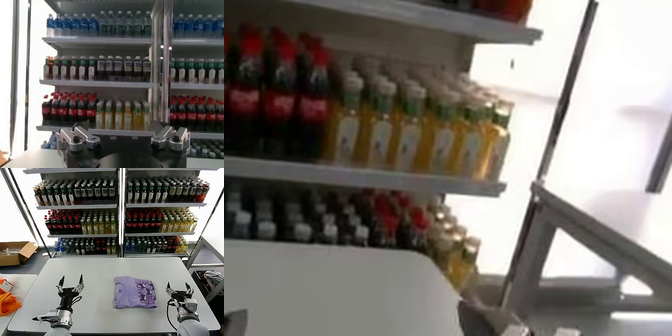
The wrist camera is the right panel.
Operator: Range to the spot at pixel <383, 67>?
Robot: 1331 millimetres or so.
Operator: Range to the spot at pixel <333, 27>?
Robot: 1379 millimetres or so.
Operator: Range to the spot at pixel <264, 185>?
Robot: 1300 millimetres or so.
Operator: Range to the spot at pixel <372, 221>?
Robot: 1251 millimetres or so.
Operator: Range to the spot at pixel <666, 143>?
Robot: 2323 millimetres or so.
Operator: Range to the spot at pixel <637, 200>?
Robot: 1196 millimetres or so.
